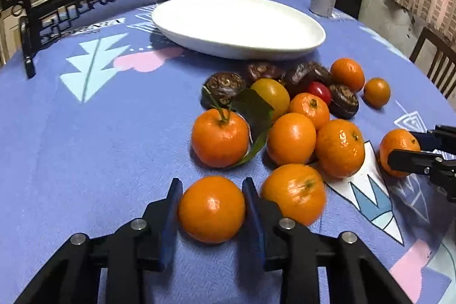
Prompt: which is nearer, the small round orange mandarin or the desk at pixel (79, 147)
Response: the small round orange mandarin

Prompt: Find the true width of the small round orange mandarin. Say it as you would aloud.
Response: three centimetres

